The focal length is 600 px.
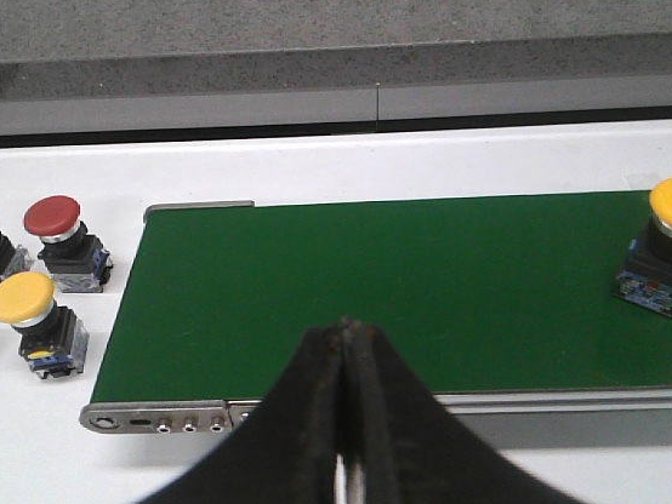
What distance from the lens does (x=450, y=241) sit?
39.3 centimetres

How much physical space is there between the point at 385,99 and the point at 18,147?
36.6 centimetres

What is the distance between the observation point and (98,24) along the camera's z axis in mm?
553

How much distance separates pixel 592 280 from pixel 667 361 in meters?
0.062

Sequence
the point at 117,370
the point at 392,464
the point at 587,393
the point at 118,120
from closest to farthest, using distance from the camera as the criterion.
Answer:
the point at 392,464
the point at 587,393
the point at 117,370
the point at 118,120

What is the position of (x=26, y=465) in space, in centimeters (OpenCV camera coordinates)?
(-19.0, 13.1, 37.7)

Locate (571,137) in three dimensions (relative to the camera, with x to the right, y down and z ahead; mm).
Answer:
(221, -107, 558)

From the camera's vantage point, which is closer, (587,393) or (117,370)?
(587,393)

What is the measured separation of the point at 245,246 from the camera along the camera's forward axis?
0.400 m

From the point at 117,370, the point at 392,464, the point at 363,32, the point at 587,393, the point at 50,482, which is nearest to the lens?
the point at 392,464

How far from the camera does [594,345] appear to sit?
0.333 metres

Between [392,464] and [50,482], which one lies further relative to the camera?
[50,482]

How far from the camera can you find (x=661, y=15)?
510 millimetres

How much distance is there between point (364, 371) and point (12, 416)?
1.267 feet

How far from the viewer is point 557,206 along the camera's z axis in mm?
408

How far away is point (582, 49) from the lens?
0.507m

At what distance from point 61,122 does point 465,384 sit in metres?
0.464

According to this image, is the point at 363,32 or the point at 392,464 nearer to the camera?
the point at 392,464

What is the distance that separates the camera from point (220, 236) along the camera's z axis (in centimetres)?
40.7

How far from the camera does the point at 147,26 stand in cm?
54.7

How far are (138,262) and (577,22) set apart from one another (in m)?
0.411

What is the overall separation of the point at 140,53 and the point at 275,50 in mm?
118

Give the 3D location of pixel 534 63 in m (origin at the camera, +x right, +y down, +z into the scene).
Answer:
(0.173, -0.165, 0.520)
